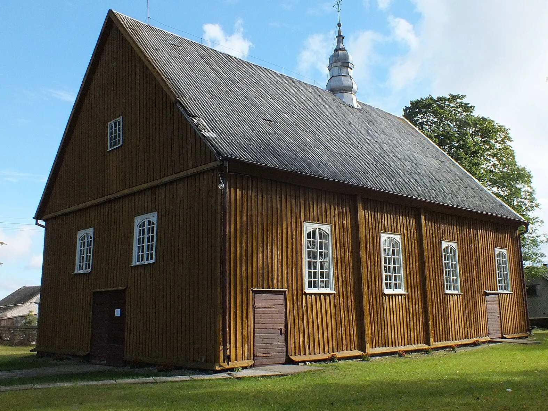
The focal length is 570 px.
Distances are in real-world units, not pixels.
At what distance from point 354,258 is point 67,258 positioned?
31.3 feet

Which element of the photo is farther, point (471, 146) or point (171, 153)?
point (471, 146)

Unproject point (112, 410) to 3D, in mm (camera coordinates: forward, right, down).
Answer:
(8061, -2225, 2823)

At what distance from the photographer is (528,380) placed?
33.9ft

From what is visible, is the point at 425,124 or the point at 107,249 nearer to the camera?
the point at 107,249

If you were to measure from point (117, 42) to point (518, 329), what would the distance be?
18.1m

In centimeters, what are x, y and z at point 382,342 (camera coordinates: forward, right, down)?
(1581, 301, 379)

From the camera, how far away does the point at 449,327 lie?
725 inches

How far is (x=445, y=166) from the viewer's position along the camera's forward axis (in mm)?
24142

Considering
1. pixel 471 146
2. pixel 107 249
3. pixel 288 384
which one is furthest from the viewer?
pixel 471 146

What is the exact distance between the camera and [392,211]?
56.2 feet

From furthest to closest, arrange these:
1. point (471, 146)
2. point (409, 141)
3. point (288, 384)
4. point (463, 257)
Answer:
1. point (471, 146)
2. point (409, 141)
3. point (463, 257)
4. point (288, 384)

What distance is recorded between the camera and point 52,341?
746 inches

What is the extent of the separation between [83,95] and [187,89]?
18.4ft

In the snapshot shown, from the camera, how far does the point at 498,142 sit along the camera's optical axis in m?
36.0

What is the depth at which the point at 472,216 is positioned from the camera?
810 inches

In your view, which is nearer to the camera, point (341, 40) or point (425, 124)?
point (341, 40)

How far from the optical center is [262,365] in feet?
42.6

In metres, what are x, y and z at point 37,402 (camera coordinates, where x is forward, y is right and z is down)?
(8.97, -3.60, 3.01)

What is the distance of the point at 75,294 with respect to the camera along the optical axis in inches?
712

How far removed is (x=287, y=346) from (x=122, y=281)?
16.9 ft

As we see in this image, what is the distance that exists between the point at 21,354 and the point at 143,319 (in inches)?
344

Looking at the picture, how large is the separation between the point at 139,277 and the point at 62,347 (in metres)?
5.31
